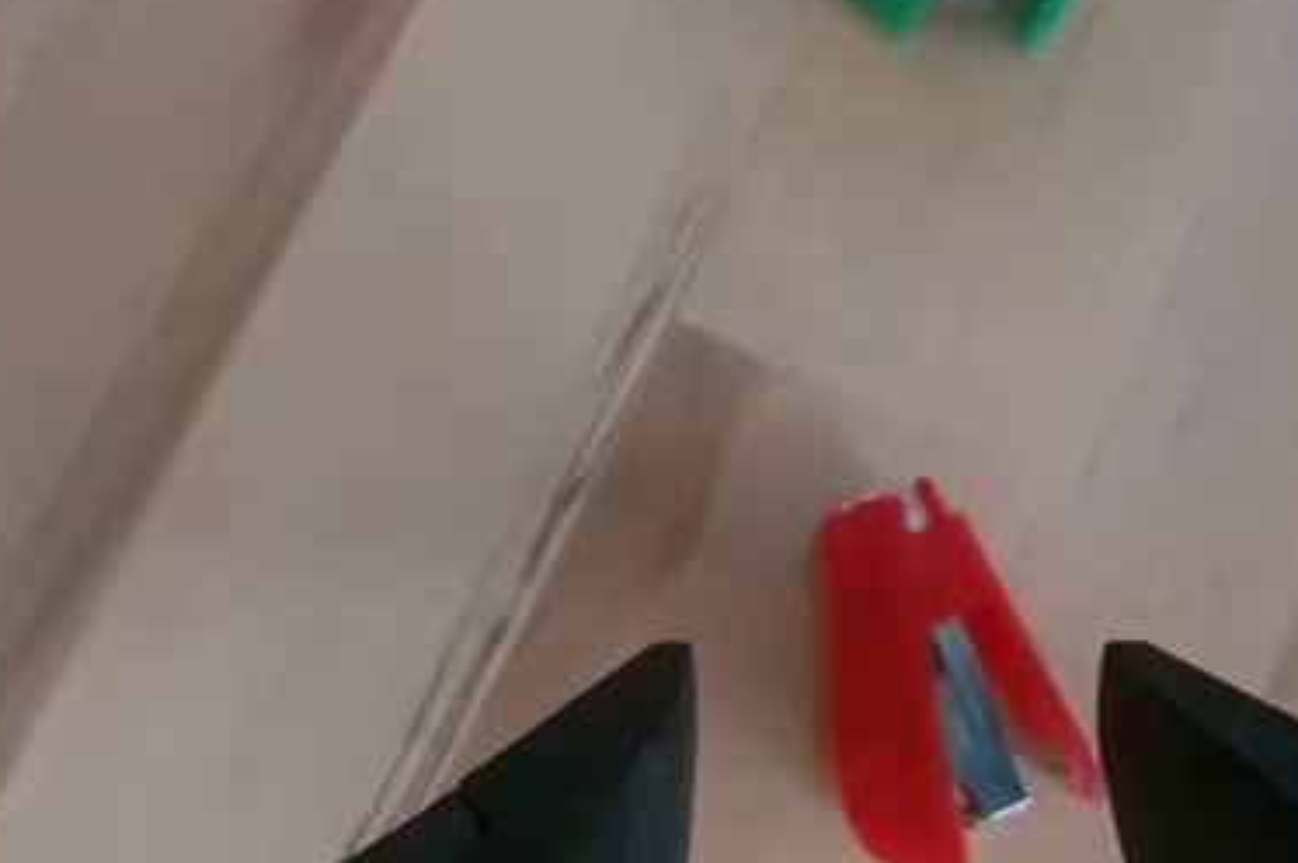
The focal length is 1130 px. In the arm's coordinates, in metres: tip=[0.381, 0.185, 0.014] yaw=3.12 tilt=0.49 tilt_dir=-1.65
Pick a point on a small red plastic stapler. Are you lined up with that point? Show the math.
Small red plastic stapler: at (944, 718)
Where the gripper would land: (911, 681)
Offset right in the image ≈ 0.004 m
Offset up in the image ≈ -0.004 m
Image right, in the arm's axes = (cos(yaw), sin(yaw)) = (cos(3.12), sin(3.12)) = (-1.000, 0.022)
Image up, in the arm's axes = (-sin(yaw), cos(yaw)) = (-0.022, -1.000)
Move = offset right * image right + offset up * image up = 0.004 * (-1.000, 0.022) + (-0.004) * (-0.022, -1.000) = (-0.004, 0.004) m
New position = tip + move = (0.381, 0.185) + (-0.004, 0.004) = (0.377, 0.189) m
Distance to move = sqrt((-0.004)^2 + 0.004^2) = 0.006 m
Lined up (within 0.02 m)? 0.006 < 0.02, so yes
